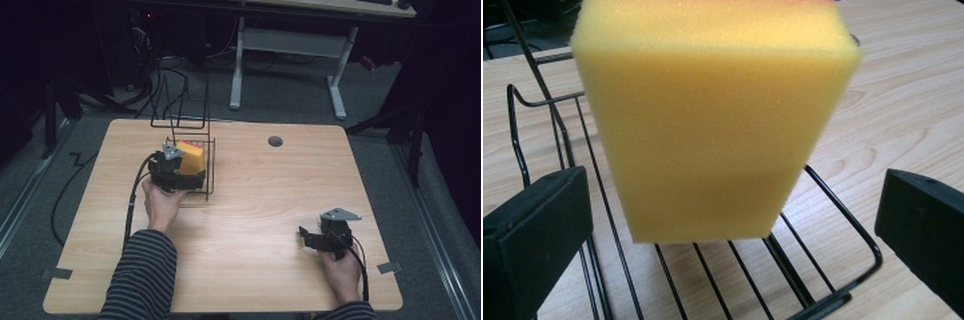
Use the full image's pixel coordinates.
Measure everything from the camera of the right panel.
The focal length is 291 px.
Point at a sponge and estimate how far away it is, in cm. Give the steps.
Pixel: (708, 120)
Opposite edges: (595, 122), (827, 122)
Size in pixels = 827 − 595 = 232 px
Actual size ≈ 6.6 cm
Distance from the camera = focal length × actual size ÷ size in pixels = 291 × 6.6 ÷ 232 = 8.3 cm
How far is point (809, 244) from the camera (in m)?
0.189
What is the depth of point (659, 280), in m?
0.171
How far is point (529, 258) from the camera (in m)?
0.062
